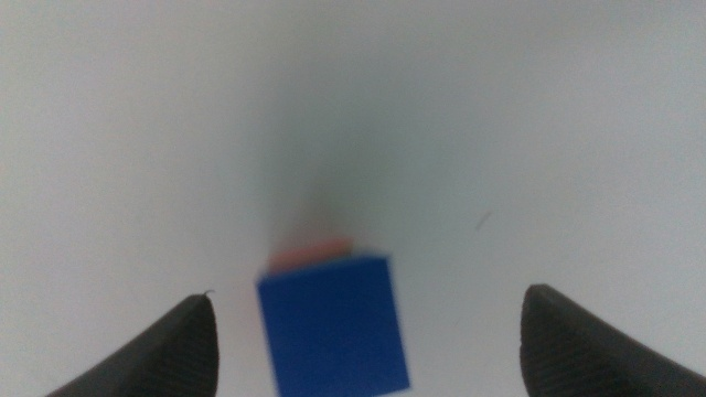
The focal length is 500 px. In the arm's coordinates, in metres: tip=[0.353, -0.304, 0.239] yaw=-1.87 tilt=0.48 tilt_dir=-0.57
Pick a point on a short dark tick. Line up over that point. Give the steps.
Short dark tick: at (483, 221)
Spot straight below the gripper: (320, 270)
Gap right in the image ~ 0.115 m
Gap up in the image ~ 0.029 m
Image right, in the arm's axes = (cos(yaw), sin(yaw)) = (cos(-1.87), sin(-1.87)) = (-0.295, -0.956)
Image up, in the arm's axes = (-sin(yaw), cos(yaw)) = (0.956, -0.295)
Move = gap right * image right + gap up * image up = 0.115 * (-0.295, -0.956) + 0.029 * (0.956, -0.295) = (-0.006, -0.118) m
Target = tip + move = (0.353, -0.304) + (-0.006, -0.118) = (0.347, -0.422) m
Distance to move = sqrt((-0.006)**2 + (-0.118)**2) = 0.118 m
Lined up to begin with (within 0.02 m)? 0.118 >= 0.02, so no
